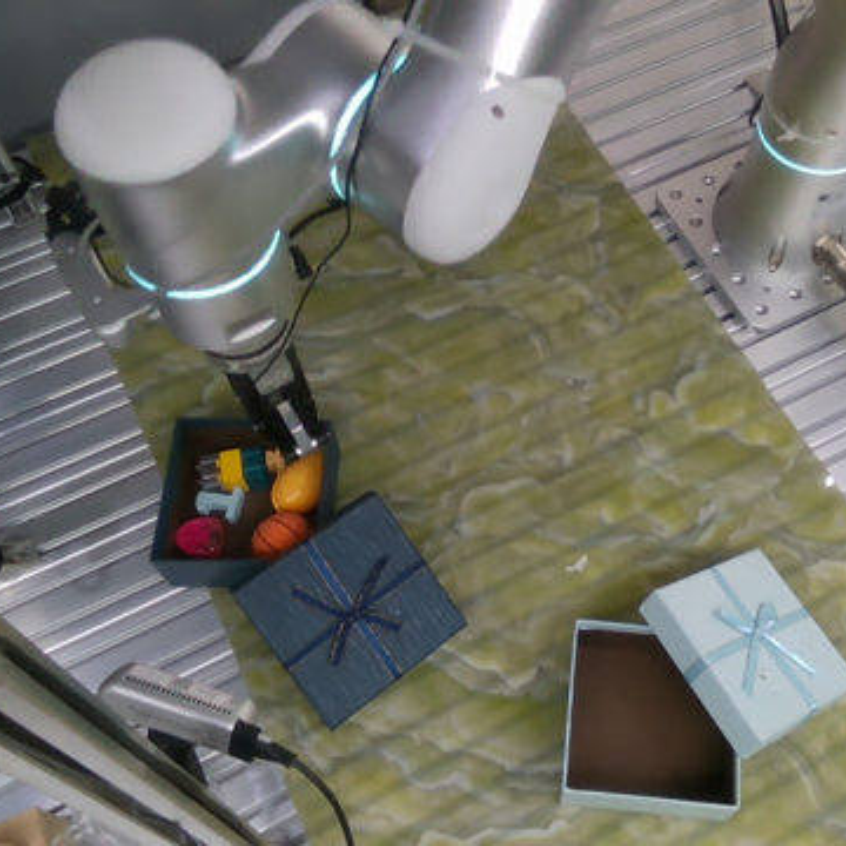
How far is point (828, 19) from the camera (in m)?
0.936
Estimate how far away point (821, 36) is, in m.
0.956
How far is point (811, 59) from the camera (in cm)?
97.8
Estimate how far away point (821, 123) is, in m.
1.022
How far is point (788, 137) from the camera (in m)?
1.058
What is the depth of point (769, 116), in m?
1.068
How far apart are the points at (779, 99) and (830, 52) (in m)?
0.089
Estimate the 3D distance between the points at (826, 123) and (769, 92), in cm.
7.1
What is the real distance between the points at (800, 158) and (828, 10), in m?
0.169
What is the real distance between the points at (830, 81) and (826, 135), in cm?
6.5
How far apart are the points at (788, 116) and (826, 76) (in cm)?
6.7
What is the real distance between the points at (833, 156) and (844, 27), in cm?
15.6
